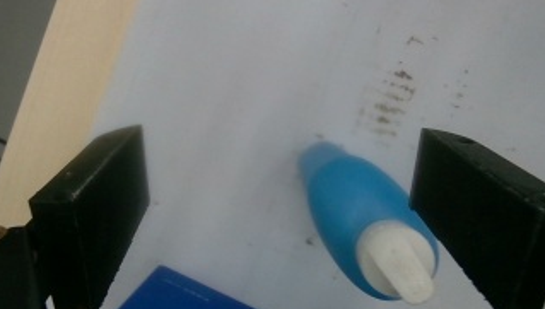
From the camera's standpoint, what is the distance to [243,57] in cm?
35.4

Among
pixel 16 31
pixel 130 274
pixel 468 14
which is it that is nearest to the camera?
pixel 468 14

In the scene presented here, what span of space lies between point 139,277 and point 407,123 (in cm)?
30.6

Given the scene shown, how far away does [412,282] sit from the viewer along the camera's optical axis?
16.9cm

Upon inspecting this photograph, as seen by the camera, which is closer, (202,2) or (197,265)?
(202,2)

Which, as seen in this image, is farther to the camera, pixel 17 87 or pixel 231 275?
pixel 17 87

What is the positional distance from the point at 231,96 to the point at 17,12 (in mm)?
1021

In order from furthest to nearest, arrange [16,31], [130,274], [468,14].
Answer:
[16,31] → [130,274] → [468,14]

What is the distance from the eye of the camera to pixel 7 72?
102.2cm

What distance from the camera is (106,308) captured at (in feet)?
1.250

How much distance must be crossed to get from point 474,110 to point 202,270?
301mm

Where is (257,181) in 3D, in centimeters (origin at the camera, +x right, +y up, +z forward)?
(-1.6, -2.6, 36.4)

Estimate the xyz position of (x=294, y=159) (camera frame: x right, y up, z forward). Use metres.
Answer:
(0.020, -0.005, 0.361)

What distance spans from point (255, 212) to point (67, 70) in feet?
0.797

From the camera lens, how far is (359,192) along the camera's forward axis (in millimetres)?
206

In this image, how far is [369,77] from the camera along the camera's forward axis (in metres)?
0.353

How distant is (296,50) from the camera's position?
1.155 feet

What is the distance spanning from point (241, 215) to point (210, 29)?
7.27 inches

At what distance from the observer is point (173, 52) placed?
354mm

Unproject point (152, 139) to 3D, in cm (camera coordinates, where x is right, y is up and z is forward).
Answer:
(-12.0, 1.5, 36.3)

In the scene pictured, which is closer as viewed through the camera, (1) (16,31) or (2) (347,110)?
(2) (347,110)

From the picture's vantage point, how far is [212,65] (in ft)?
1.165

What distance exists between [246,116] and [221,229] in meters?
0.115
